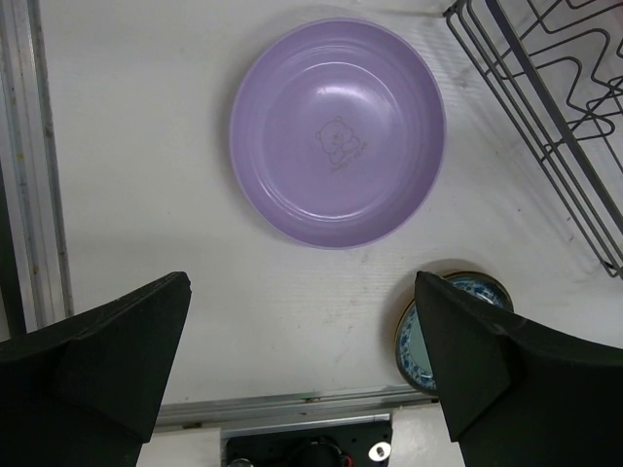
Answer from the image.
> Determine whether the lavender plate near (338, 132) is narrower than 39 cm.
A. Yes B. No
A. Yes
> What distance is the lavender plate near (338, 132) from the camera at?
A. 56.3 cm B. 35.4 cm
B. 35.4 cm
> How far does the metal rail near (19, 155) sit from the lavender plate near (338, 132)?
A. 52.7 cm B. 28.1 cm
B. 28.1 cm
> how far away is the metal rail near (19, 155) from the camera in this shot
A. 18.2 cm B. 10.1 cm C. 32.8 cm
C. 32.8 cm
